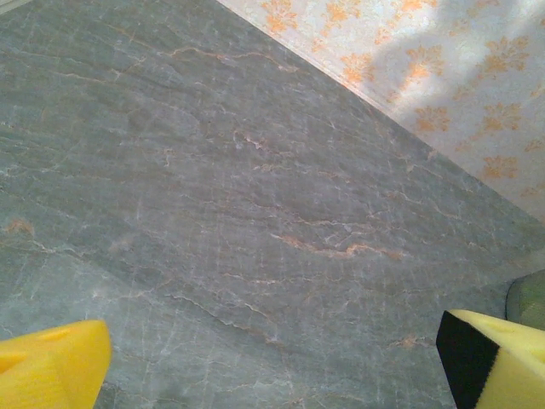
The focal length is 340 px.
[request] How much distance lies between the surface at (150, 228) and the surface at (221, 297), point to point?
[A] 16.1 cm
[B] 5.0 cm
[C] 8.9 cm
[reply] C
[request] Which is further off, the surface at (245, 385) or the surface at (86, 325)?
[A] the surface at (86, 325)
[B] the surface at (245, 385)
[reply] B
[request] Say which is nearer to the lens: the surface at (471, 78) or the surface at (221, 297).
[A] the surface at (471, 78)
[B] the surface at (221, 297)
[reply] B
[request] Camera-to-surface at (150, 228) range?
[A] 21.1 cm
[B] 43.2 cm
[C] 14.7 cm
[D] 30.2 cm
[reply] D
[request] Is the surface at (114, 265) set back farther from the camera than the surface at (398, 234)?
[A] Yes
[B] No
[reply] B
